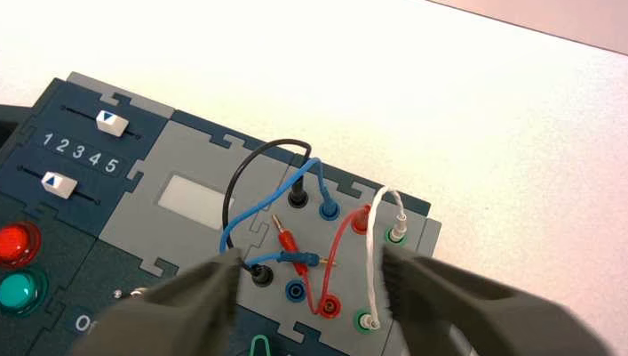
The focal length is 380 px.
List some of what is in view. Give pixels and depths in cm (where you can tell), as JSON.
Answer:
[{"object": "sliders", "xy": [112, 125], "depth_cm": 26.1}, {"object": "wires", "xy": [329, 209]}]

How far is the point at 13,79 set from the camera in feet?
1.309

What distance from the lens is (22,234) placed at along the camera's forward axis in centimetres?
23.8

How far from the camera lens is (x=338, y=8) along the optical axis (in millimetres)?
437

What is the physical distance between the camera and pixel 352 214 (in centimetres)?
25.0

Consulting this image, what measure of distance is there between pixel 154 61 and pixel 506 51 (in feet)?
1.236

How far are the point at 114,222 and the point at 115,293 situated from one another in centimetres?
4.8

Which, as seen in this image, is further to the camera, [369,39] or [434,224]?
[369,39]

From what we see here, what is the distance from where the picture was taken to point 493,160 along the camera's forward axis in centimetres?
36.5

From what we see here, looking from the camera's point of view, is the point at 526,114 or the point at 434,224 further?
the point at 526,114

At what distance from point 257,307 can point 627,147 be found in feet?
1.219

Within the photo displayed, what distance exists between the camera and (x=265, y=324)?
0.738 ft

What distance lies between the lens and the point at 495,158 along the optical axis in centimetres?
36.6

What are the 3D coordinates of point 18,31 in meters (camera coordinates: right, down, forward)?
(-0.348, -0.173, 0.425)

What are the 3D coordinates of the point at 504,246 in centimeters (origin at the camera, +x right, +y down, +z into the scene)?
(16.4, 6.0, 33.3)

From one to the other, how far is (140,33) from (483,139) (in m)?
0.385

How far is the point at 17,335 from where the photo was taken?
220 mm
